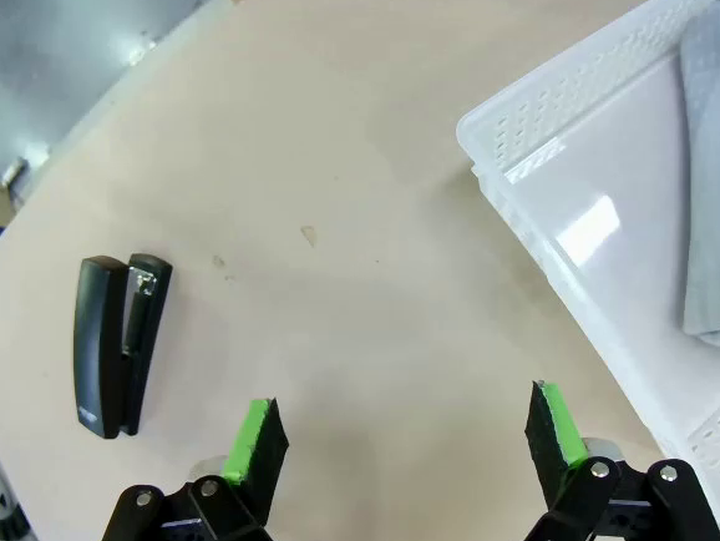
Tell me how far into the scene the black stapler seen at (118, 345) sits, measured from the camera. Answer: 0.241 meters.
Please determine how far apart the black stapler seen at (118, 345) and pixel (391, 421) are. Answer: 0.167 meters.
How far back from the lens is pixel (606, 146)? Answer: 0.228 meters.
Checking: how far is pixel (202, 61) from my camera right now? Answer: 0.294 meters.
